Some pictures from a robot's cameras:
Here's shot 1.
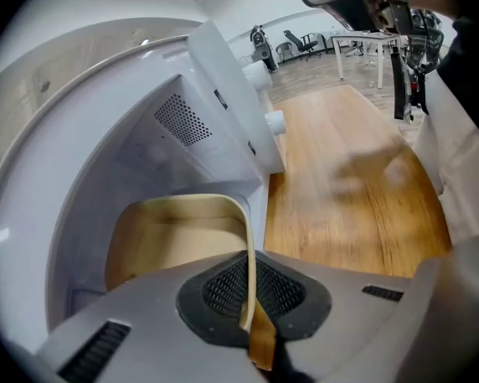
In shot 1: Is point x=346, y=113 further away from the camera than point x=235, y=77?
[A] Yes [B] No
[A] Yes

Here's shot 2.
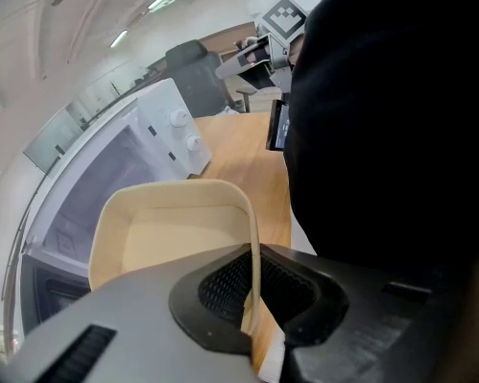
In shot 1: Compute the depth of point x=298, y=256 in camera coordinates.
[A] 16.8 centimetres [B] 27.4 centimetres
[A] 16.8 centimetres

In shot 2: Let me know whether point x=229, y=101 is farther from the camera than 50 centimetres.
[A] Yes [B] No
[A] Yes

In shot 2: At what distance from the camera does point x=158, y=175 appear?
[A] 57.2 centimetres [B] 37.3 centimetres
[B] 37.3 centimetres

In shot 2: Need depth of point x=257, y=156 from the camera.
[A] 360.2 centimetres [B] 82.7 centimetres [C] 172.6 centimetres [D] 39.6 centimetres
[D] 39.6 centimetres

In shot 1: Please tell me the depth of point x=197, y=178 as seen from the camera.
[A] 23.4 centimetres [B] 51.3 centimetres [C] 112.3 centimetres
[A] 23.4 centimetres

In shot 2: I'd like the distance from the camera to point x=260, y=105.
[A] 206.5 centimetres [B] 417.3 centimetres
[A] 206.5 centimetres

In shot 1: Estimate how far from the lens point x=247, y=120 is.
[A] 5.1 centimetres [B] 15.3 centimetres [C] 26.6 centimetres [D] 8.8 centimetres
[B] 15.3 centimetres

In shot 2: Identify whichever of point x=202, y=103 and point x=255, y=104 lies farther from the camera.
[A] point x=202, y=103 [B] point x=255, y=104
[B] point x=255, y=104

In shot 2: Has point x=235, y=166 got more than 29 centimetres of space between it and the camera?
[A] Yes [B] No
[A] Yes

